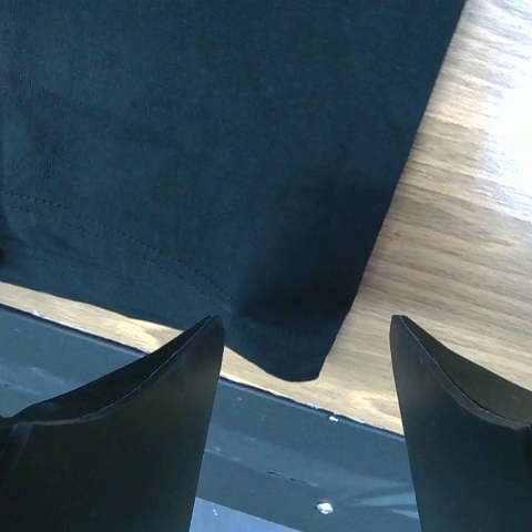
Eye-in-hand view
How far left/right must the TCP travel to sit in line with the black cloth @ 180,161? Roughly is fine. 4 cm to the left
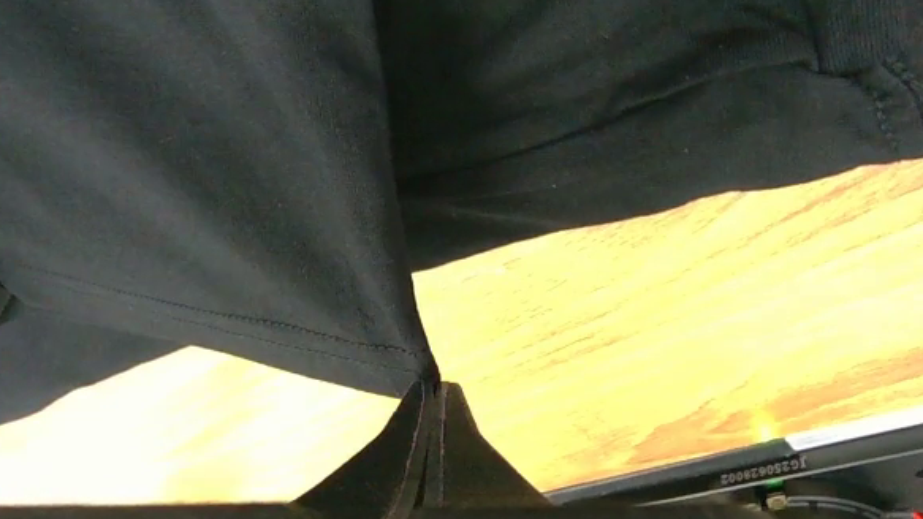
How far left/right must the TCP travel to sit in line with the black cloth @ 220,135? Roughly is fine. 6 cm to the left
